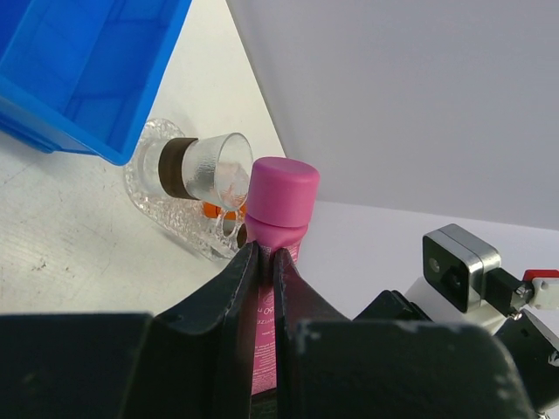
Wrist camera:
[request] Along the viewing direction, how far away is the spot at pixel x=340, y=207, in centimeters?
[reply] approx. 100.9 cm
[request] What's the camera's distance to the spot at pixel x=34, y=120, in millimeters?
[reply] approx. 209 mm
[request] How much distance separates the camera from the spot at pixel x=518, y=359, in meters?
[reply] approx. 0.227 m
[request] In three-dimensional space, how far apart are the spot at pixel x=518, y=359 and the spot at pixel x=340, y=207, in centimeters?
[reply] approx. 79.0 cm
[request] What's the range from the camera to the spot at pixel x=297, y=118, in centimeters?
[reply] approx. 74.7 cm
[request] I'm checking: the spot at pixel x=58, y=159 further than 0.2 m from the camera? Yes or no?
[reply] yes
